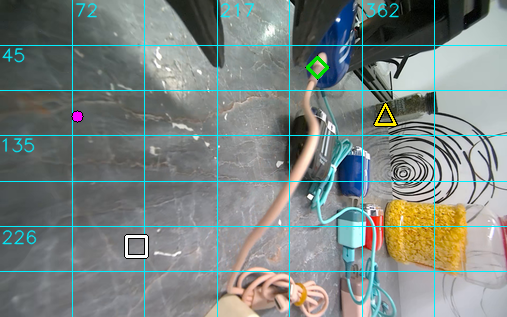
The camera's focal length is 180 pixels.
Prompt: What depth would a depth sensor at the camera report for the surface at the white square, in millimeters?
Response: 97 millimeters

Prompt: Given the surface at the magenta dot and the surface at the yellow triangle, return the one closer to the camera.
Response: the surface at the magenta dot

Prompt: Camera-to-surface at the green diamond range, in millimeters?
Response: 120 millimeters

